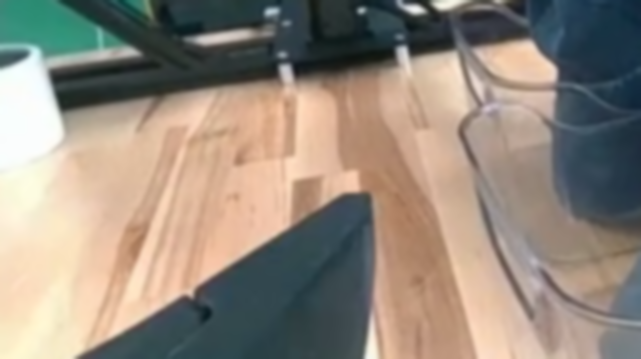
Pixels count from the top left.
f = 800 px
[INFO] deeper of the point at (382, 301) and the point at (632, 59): the point at (382, 301)
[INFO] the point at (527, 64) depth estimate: 68.1 cm
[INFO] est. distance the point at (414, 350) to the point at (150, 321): 31.7 cm
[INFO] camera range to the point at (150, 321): 7.6 cm
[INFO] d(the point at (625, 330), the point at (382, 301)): 21.4 cm
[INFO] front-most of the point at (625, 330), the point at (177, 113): the point at (625, 330)
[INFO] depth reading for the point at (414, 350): 37.9 cm
